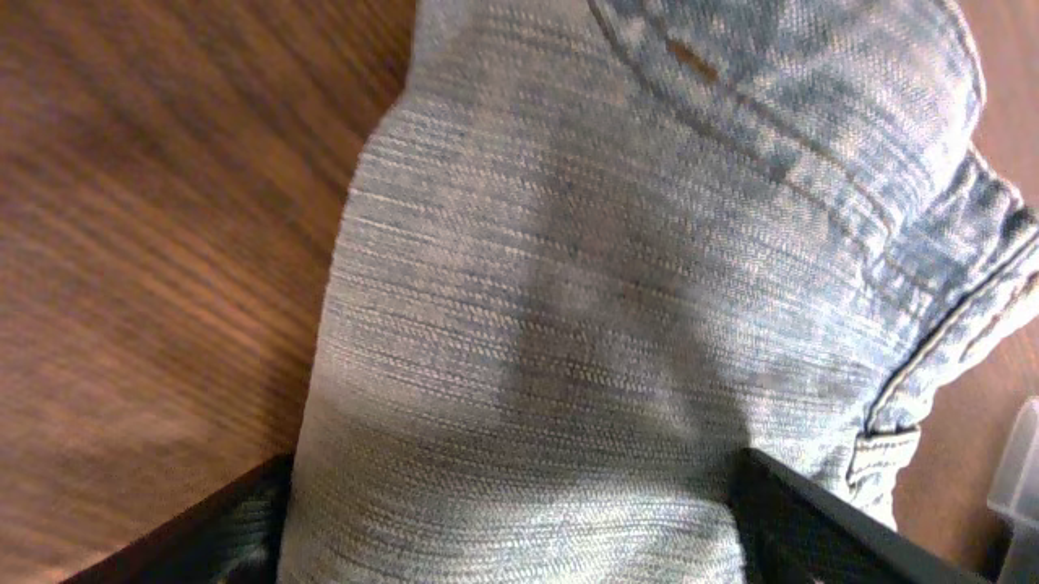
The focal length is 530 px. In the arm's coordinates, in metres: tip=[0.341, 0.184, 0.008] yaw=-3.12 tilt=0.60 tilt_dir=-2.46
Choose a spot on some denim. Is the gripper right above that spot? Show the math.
Denim: pixel (687, 257)
Spot straight below the gripper: (515, 479)
Gap right in the picture: about 0.023 m
Gap up in the picture: about 0.041 m
Picture right, in the arm's axes = (cos(yaw), sin(yaw)) = (cos(-3.12), sin(-3.12)) = (-1.000, -0.022)
Picture up, in the arm's axes = (-sin(yaw), cos(yaw)) = (0.022, -1.000)
Move = gap right * picture right + gap up * picture up = 0.023 * (-1.000, -0.022) + 0.041 * (0.022, -1.000) = (-0.022, -0.042) m
Goal = tip + move = (0.341, 0.184) + (-0.022, -0.042) = (0.319, 0.142) m
Distance to move = sqrt((-0.022)^2 + (-0.042)^2) = 0.047 m
Lined up (within 0.02 m)? 0.047 >= 0.02, so no
